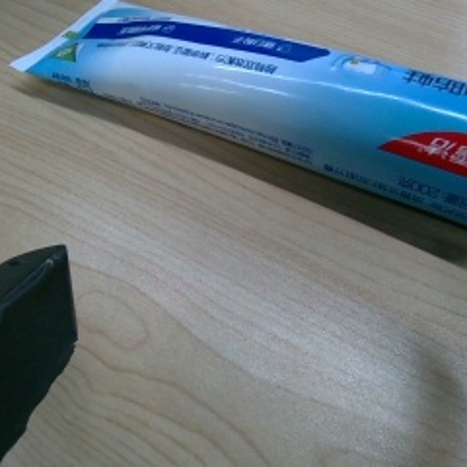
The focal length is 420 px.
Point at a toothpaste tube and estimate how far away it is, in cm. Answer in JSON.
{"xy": [456, 146], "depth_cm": 10.9}
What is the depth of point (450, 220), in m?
0.133
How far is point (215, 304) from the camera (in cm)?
12.2
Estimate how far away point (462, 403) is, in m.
0.105
